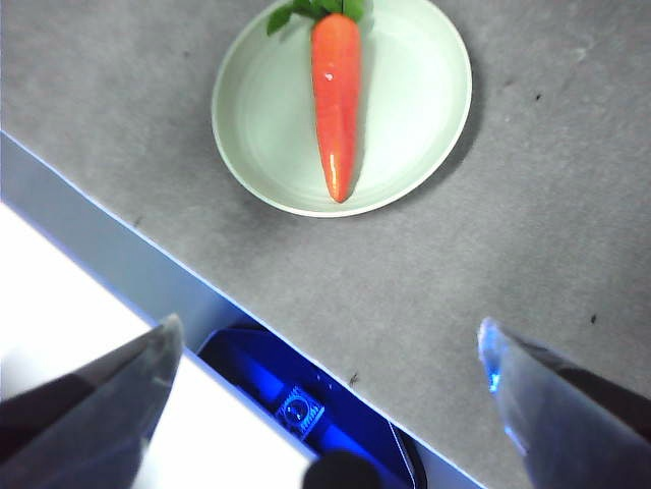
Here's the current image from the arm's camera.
<question>What depth would a depth sensor at the camera report for the spot at pixel (313, 356) (centimeters)?</question>
<answer>Its depth is about 32.5 centimetres.</answer>
<question>Estimate how far from the lens the spot at pixel (275, 271) is. In centimeters, please.</question>
<answer>I'd estimate 34.7 centimetres.</answer>
<question>Between the spot at pixel (313, 356) and the spot at pixel (275, 271), how far is it (centimeters)?</question>
<answer>That's roughly 7.0 centimetres.</answer>
<question>Let me know the depth of the spot at pixel (491, 219). In centimeters, please.</question>
<answer>The depth is 32.7 centimetres.</answer>
<question>Find the depth of the spot at pixel (455, 48). In centimeters, please.</question>
<answer>34.0 centimetres or so.</answer>
<question>How far off is the spot at pixel (341, 361) from whoever took this picture (centimeters)?</question>
<answer>That's 32.1 centimetres.</answer>
<question>Let me know the depth of the spot at pixel (538, 359). In centimeters, please.</question>
<answer>The depth is 10.6 centimetres.</answer>
<question>How far into the scene is the spot at pixel (573, 233), counting from the camera (centimeters)?</question>
<answer>31.3 centimetres, roughly.</answer>
